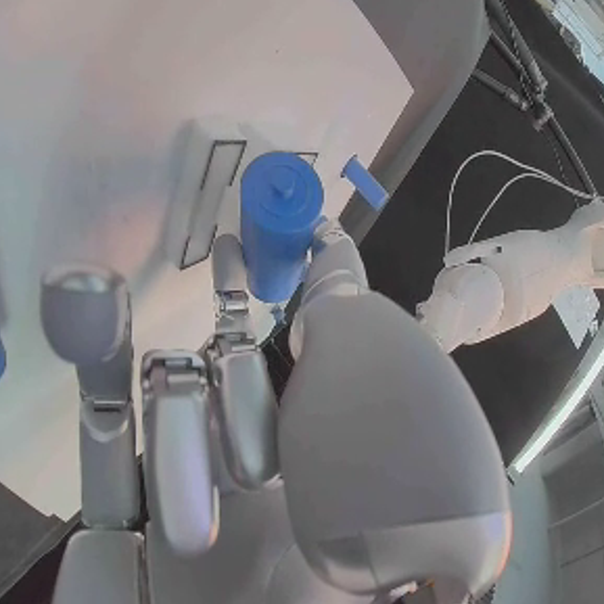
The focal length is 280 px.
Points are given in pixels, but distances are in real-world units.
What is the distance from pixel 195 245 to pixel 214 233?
0.035ft

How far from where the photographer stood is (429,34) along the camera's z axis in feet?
0.646

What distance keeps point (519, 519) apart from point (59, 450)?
2754 mm

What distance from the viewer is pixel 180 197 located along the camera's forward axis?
4.02 inches

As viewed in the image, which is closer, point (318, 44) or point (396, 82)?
point (318, 44)

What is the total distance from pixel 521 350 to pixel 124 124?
1222 millimetres

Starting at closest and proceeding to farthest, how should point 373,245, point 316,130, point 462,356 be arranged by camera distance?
point 316,130, point 373,245, point 462,356

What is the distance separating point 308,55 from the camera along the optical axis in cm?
11.1

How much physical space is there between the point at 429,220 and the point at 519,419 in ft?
2.654

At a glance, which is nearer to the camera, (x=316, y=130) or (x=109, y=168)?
(x=109, y=168)

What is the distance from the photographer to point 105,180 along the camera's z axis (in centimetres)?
7.2

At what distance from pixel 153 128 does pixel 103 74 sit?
24 millimetres

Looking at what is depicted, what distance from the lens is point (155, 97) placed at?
2.75 inches

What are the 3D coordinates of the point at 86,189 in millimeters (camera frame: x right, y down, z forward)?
(-65, -28, 68)

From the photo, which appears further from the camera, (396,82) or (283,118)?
(396,82)

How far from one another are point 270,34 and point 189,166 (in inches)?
1.99

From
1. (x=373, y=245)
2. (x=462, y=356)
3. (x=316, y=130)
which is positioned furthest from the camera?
(x=462, y=356)

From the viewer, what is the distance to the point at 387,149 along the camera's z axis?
34.1 centimetres

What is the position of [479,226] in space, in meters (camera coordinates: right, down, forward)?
(0.449, -0.156, 0.624)

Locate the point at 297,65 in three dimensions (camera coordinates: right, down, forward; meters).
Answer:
(-0.001, -0.085, 0.111)

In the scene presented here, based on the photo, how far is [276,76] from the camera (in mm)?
106

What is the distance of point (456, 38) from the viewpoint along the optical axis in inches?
10.30

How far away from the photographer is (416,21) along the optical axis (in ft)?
0.537
